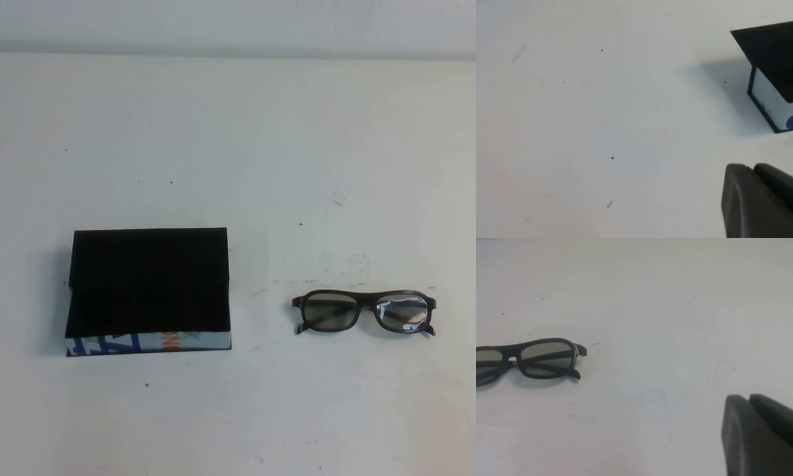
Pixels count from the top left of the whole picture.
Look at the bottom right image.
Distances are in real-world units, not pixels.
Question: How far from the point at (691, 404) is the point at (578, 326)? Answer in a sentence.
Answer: The straight-line distance between the point at (578, 326) and the point at (691, 404) is 18.0 cm.

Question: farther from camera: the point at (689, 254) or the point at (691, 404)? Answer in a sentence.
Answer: Of the point at (689, 254) and the point at (691, 404), the more distant from the viewpoint is the point at (689, 254).

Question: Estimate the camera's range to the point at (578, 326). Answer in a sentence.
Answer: The distance between the lens and the point at (578, 326) is 38.8 cm.

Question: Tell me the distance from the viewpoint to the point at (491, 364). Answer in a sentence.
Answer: The camera sees the point at (491, 364) at a depth of 34.1 cm.

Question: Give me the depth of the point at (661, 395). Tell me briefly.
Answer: The camera depth at the point at (661, 395) is 29.7 cm.

